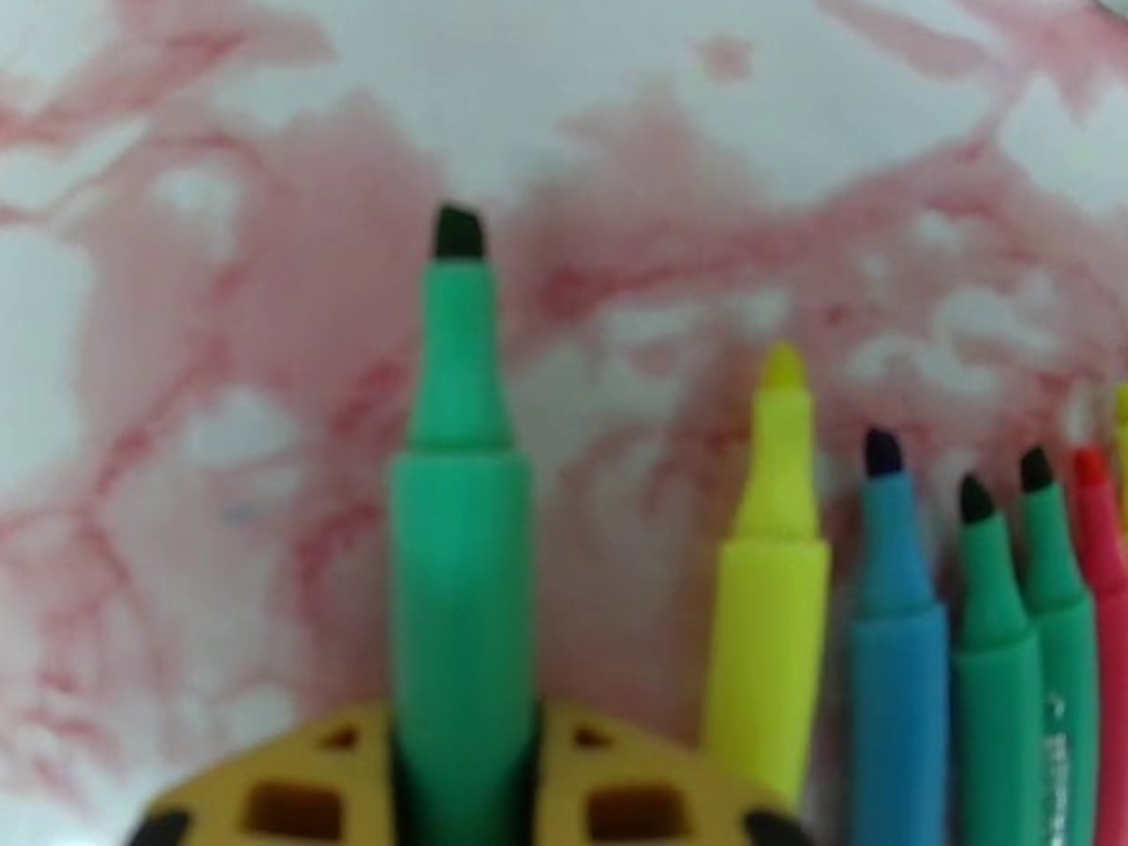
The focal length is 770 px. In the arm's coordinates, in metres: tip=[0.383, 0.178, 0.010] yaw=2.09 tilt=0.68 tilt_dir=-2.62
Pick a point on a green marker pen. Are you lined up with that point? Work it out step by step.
Green marker pen: pixel (462, 569)
Where the gripper would land if lowered vertically: (497, 743)
Gap right in the image ≈ -0.004 m
Gap up in the image ≈ 0.024 m
Image right, in the arm's axes = (cos(yaw), sin(yaw)) = (cos(2.09), sin(2.09)) = (-0.496, 0.868)
Image up, in the arm's axes = (-sin(yaw), cos(yaw)) = (-0.868, -0.496)
Move = gap right × image right + gap up × image up = -0.004 × (-0.496, 0.868) + 0.024 × (-0.868, -0.496) = (-0.019, -0.015) m
Goal = tip + move = (0.383, 0.178) + (-0.019, -0.015) = (0.364, 0.163) m
Length of the move = √((-0.019)² + (-0.015)²) = 0.024 m
Lined up (within 0.02 m)? 0.024 ≥ 0.02, so no
